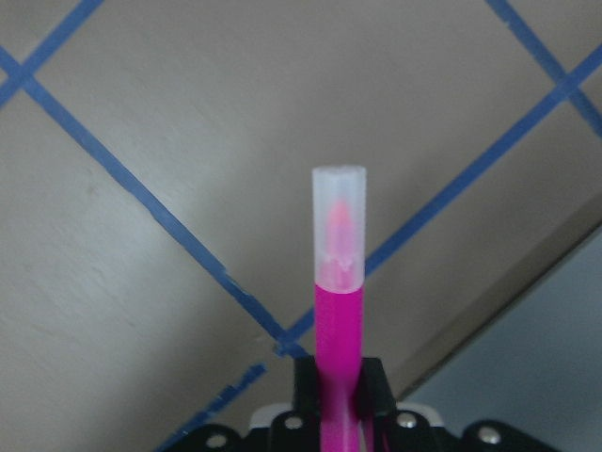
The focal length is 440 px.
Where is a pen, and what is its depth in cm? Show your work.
Pixel: (340, 185)
Edges: (315, 308), (361, 308)
Apparent span = 361 - 315 = 46 px
Physical span ≈ 1.5 cm
Depth = focal length × physical span / apparent span = 440 × 1.5 / 46 = 14.3 cm
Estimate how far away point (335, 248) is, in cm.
13.6
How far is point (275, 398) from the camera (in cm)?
29.1
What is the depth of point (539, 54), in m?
0.270
